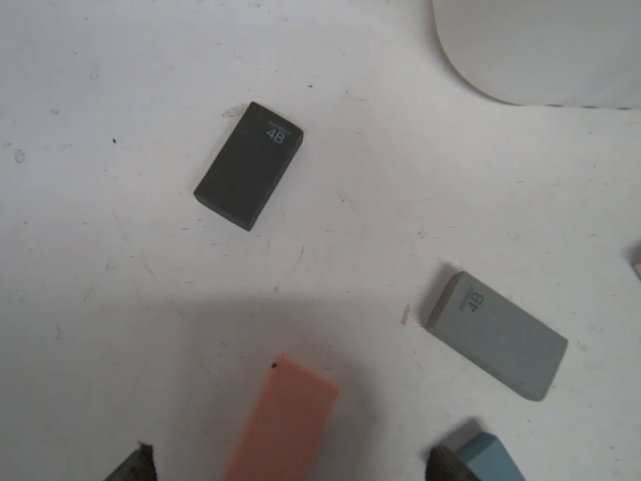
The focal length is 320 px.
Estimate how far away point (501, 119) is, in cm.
14.3
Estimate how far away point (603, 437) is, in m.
0.12
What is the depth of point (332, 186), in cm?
13.5
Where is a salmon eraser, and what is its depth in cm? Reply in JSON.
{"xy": [281, 436], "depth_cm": 10.9}
